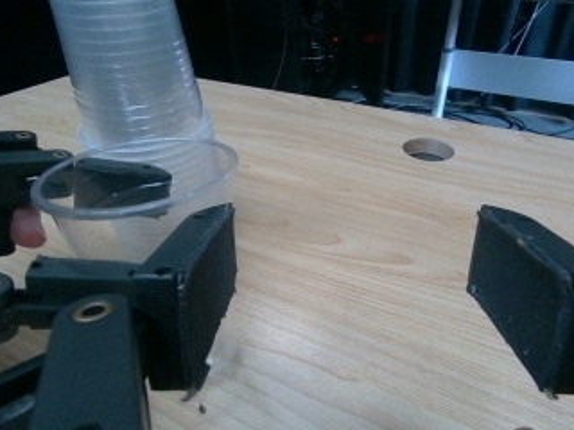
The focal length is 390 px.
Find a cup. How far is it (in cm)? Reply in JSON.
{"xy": [124, 192], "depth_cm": 17.3}
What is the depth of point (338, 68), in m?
1.958
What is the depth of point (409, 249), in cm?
26.6
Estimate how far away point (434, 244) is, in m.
0.270
